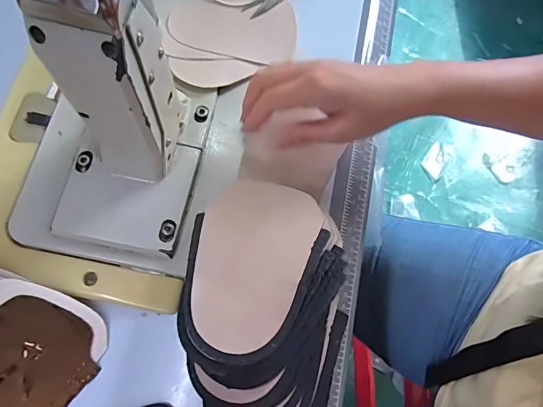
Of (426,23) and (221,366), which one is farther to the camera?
(426,23)

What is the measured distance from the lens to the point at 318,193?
0.365 metres

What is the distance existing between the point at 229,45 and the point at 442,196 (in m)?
0.900

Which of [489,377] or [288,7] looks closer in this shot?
[489,377]

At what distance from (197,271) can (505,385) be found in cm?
27.1

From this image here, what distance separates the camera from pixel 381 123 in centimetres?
30.7

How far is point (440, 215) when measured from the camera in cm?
111.0

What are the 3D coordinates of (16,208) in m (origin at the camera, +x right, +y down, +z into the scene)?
(-0.212, 0.005, 0.342)

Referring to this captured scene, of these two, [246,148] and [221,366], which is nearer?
[221,366]

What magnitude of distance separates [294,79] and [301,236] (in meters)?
0.118

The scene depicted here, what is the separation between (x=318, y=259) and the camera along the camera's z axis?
287 mm

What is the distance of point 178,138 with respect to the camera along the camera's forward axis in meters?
0.360

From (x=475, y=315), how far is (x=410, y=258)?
3.60 inches

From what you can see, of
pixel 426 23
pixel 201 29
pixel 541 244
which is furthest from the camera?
pixel 426 23

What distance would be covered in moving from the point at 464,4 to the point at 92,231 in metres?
1.403

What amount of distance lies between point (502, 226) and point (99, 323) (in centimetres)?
108.0

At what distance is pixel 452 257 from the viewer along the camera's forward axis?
45.4cm

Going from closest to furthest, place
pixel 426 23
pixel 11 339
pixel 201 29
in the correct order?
pixel 11 339 < pixel 201 29 < pixel 426 23

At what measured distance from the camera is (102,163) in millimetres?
345

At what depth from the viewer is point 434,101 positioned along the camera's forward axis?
1.007 ft

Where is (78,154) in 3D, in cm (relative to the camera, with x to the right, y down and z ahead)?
(-16.5, -4.1, 35.3)

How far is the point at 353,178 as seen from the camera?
0.367 m

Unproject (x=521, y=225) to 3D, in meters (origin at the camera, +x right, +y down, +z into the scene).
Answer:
(0.684, 0.061, 1.084)
